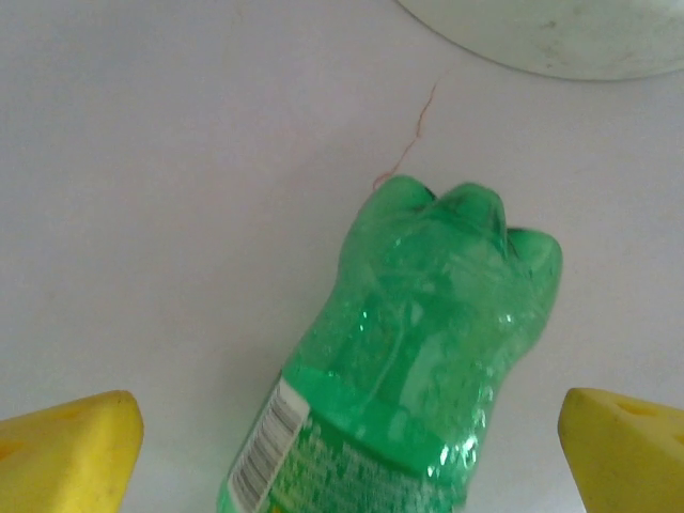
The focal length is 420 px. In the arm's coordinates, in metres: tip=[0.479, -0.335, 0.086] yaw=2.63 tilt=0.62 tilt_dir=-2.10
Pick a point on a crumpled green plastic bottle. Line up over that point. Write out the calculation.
Crumpled green plastic bottle: pixel (429, 330)
Where the gripper would land: (349, 410)
Offset right in the image ~ 0.019 m
Offset up in the image ~ 0.017 m
Image right, in the arm's axes = (cos(yaw), sin(yaw)) = (cos(2.63), sin(2.63)) = (-0.872, 0.490)
Image up, in the arm's axes = (-sin(yaw), cos(yaw)) = (-0.490, -0.872)
Move = offset right * image right + offset up * image up = 0.019 * (-0.872, 0.490) + 0.017 * (-0.490, -0.872) = (-0.025, -0.006) m
New position = tip + move = (0.479, -0.335) + (-0.025, -0.006) = (0.454, -0.341) m
Length of the move = sqrt((-0.025)**2 + (-0.006)**2) = 0.026 m
Lined up already (within 0.02 m)? 0.026 >= 0.02, so no
